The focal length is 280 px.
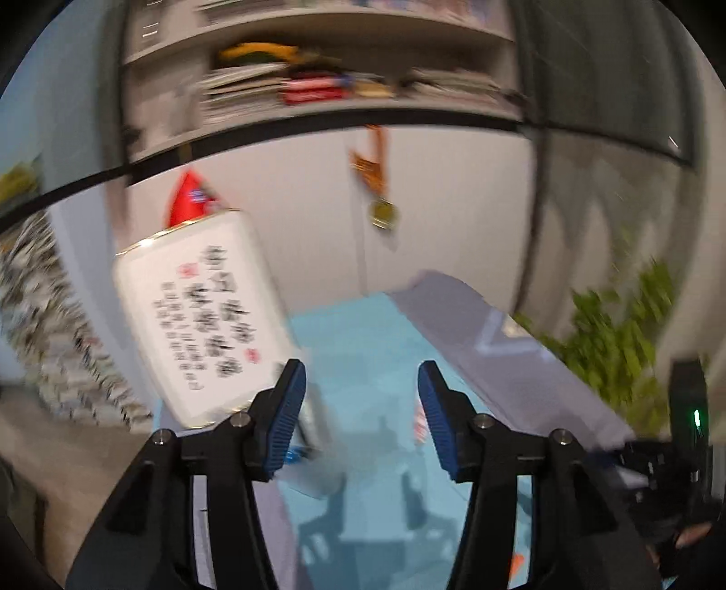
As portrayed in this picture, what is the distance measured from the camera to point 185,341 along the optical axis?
27.9 cm

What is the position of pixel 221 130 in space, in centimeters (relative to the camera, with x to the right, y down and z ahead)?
(-29.5, -34.1, 44.5)

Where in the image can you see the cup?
[317, 454]

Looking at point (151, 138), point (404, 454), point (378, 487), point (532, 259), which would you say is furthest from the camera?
point (532, 259)

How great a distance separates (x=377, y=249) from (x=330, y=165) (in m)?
0.228

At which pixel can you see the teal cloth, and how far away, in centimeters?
(363, 344), 41.0 centimeters

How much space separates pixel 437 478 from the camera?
0.749 feet

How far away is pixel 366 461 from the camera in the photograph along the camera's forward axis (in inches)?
10.01

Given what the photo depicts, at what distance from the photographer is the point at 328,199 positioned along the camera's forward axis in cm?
56.8

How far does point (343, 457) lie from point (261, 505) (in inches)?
4.15

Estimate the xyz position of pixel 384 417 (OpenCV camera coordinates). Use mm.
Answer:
(23, 140, 301)

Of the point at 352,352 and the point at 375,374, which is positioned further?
the point at 352,352

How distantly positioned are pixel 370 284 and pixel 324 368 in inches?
14.10

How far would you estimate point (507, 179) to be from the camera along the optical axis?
64.5 cm

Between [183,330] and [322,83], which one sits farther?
[322,83]

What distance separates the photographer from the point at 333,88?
46.4 centimetres

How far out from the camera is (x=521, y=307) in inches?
36.66

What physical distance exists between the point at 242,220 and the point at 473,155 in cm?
56.4

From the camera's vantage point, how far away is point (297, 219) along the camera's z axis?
22.52 inches
